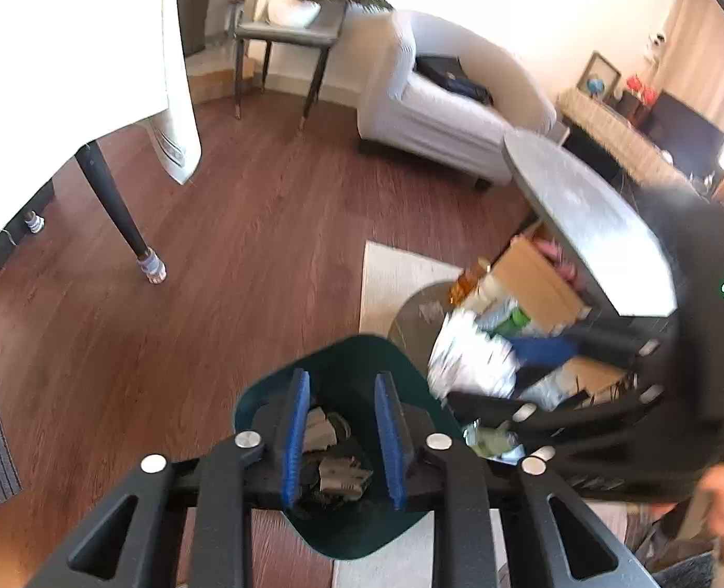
1. Which one is less deep in the scene, the spot at (429, 241) or the spot at (443, 374)?
1. the spot at (443, 374)
2. the spot at (429, 241)
1
2. In terms of depth, which comes first from the camera: the spot at (466, 390) or the spot at (407, 90)?
1. the spot at (466, 390)
2. the spot at (407, 90)
1
3. Say the depth of the spot at (567, 455).
1. 9.1 centimeters
2. 20.2 centimeters
3. 13.6 centimeters
1
4. Say the depth of the spot at (242, 504).
1. 5.5 centimeters
2. 9.4 centimeters
3. 3.2 centimeters
1
5. How far off is the spot at (462, 194) from whoever took this picture?
1. 128.7 centimeters
2. 80.3 centimeters
1
